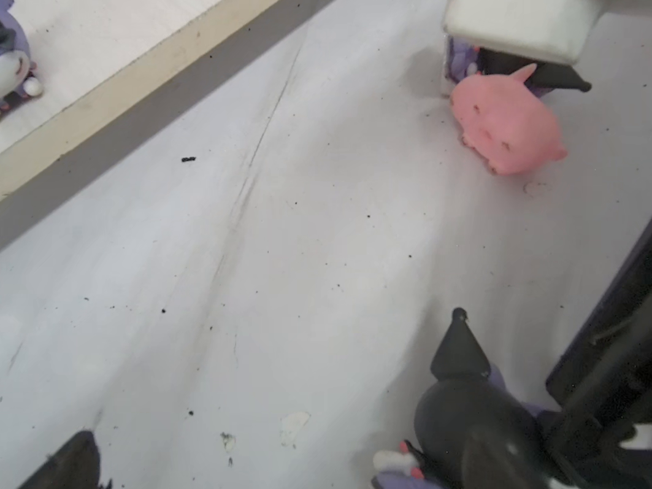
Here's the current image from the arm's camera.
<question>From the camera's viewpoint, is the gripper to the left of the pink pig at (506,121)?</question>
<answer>Yep</answer>
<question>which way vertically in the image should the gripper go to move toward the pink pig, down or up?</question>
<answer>up</answer>
